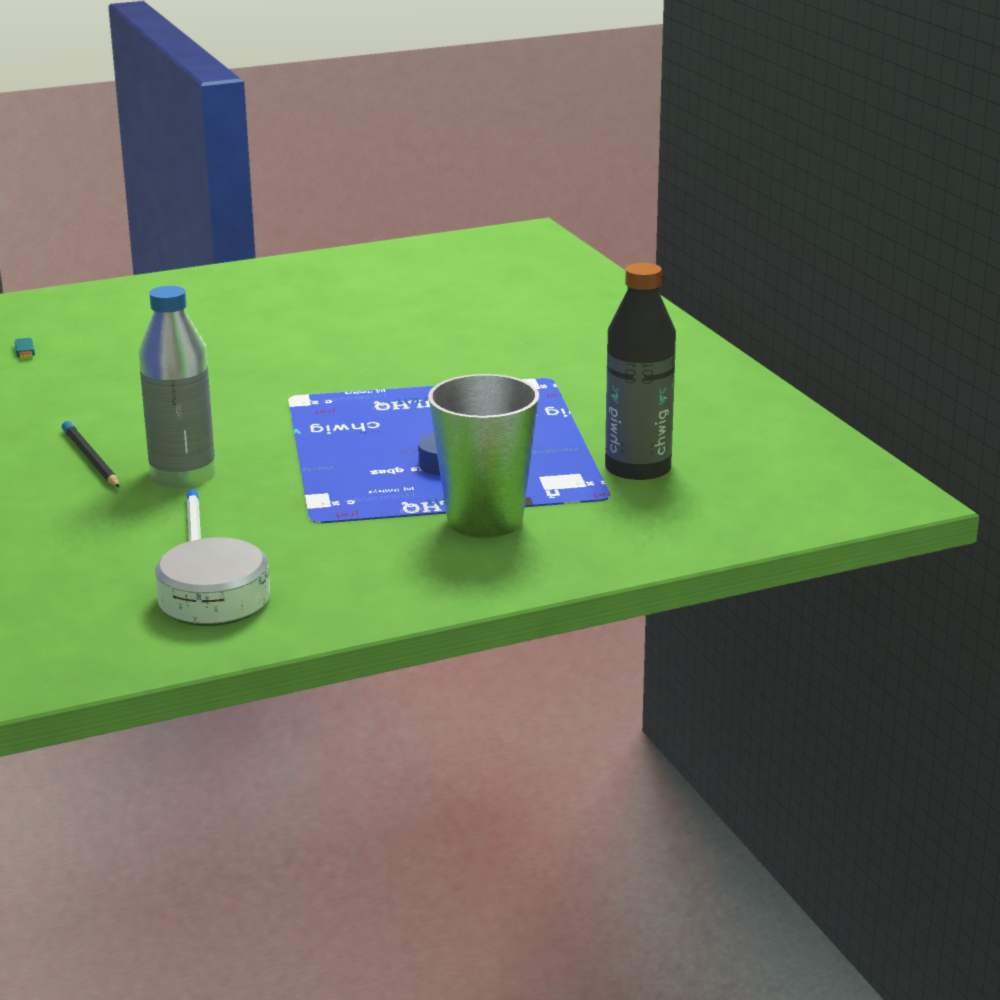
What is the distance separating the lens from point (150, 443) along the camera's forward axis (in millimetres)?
1679

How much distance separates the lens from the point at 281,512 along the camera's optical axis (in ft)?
5.385

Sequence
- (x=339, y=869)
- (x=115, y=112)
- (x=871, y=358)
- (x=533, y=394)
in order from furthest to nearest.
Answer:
(x=115, y=112) > (x=339, y=869) > (x=871, y=358) > (x=533, y=394)

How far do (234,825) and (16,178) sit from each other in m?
3.039

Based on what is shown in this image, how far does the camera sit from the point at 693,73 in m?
2.269

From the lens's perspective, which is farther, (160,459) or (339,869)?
(339,869)

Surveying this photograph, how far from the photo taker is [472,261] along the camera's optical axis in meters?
2.208

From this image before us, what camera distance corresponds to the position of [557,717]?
2783mm

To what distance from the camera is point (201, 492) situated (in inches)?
66.02

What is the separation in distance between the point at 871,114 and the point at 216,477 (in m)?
0.751

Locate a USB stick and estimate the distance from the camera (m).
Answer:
(24,348), 1.958 m

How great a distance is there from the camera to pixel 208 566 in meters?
1.481

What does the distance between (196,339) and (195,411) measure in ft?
0.201

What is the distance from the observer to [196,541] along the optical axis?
151.8 cm

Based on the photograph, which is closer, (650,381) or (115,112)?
(650,381)

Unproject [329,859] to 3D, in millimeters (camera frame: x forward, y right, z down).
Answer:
(2487, -216, 455)

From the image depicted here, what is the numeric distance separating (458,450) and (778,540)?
270 millimetres

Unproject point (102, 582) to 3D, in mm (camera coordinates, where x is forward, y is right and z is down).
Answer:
(1533, -310, 64)
